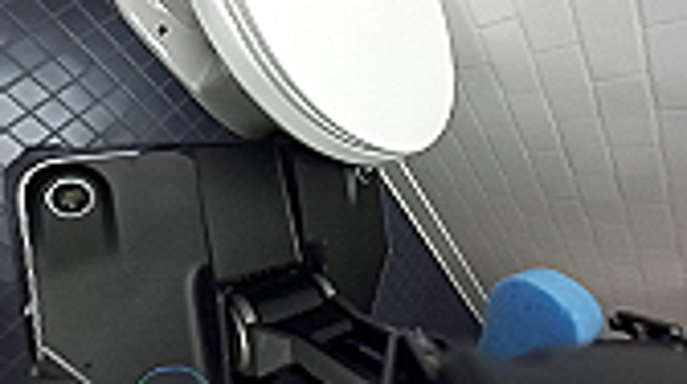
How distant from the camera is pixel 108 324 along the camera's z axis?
1.652ft

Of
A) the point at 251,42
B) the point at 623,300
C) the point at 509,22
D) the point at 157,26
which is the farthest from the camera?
the point at 623,300

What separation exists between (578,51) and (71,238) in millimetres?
816

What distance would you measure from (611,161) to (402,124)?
441 mm

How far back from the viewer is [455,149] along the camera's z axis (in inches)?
37.39

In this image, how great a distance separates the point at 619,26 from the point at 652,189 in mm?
343

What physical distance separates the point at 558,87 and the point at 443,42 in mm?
227

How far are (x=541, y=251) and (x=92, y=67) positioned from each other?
1.202 m

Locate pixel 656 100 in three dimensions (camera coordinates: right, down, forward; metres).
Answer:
(0.509, -0.163, 0.584)

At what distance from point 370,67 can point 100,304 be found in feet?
1.688

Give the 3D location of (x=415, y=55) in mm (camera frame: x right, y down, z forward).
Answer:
(128, -247, 617)

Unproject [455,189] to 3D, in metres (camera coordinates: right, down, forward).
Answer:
(0.344, -0.034, 1.078)

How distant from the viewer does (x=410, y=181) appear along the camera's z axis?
3.851 ft

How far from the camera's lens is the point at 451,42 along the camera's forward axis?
0.731 m

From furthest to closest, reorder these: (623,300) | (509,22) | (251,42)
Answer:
(623,300)
(509,22)
(251,42)

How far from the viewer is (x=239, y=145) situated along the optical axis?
0.684m

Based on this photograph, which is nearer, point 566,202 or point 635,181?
point 635,181

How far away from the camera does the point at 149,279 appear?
0.538m

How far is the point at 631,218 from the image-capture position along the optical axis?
0.779 metres

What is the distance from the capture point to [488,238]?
1163 mm

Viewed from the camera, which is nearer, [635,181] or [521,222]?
[635,181]

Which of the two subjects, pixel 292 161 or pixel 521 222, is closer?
pixel 292 161

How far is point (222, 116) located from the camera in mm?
830
